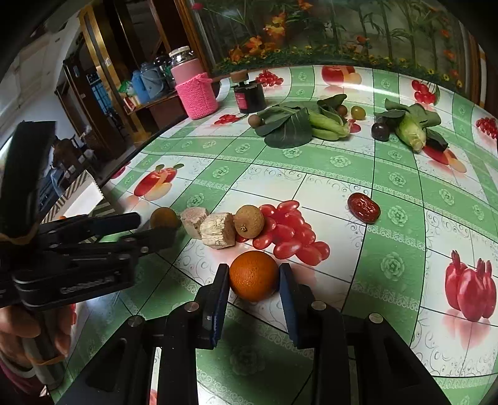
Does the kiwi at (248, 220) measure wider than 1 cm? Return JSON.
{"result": true}
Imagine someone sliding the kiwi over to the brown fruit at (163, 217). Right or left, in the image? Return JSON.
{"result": "left"}
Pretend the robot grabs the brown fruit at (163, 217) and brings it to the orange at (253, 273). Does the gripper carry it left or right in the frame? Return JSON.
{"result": "right"}
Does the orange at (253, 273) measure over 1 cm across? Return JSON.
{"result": true}
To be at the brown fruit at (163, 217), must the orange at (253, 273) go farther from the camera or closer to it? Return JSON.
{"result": "farther"}
